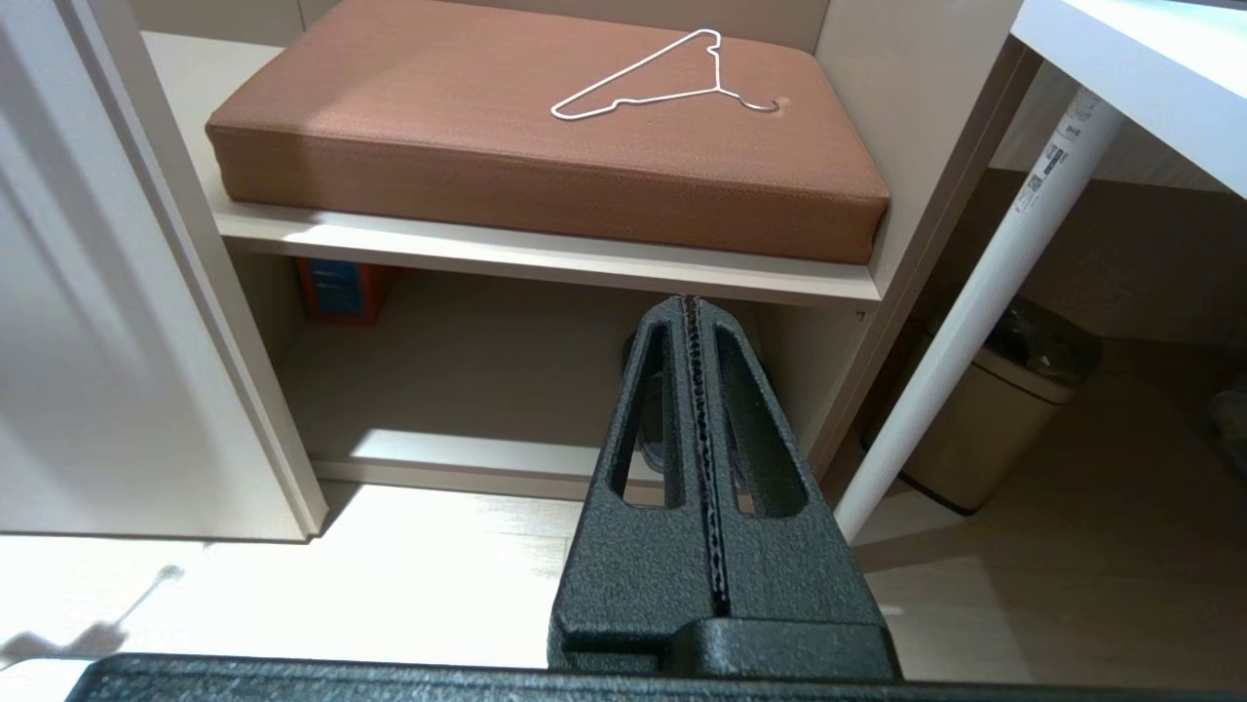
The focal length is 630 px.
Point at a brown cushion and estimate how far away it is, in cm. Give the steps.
Pixel: (392, 123)
Edge pixels: (238, 90), (866, 154)
Span in the image = sqrt((866 - 238)**2 + (154 - 90)**2) = 631 px
Real span ~ 65.8 cm
Distance = focal length * real span / span in the image = 630 * 65.8 / 631 = 65.7 cm
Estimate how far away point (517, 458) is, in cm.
88.5
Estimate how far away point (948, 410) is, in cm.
88.1
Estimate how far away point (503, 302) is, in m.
1.096
